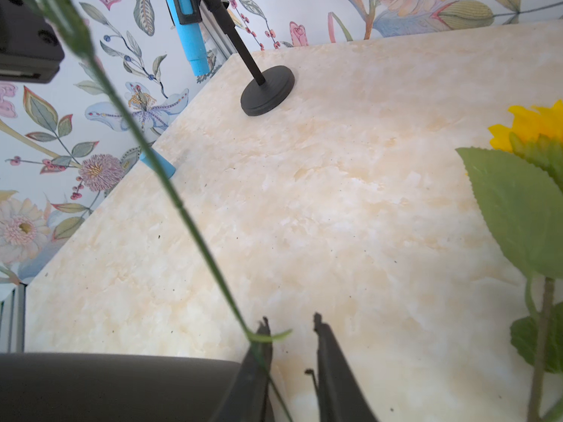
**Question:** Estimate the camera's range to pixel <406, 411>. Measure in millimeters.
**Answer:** About 166 mm.

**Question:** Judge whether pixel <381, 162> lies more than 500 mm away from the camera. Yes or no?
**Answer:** No.

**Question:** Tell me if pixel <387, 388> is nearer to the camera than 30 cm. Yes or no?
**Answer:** Yes.

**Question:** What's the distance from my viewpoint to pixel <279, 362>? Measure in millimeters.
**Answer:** About 222 mm.

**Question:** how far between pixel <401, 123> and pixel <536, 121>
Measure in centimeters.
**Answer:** About 14.3 cm.

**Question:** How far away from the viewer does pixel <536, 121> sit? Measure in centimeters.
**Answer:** About 14.4 cm.

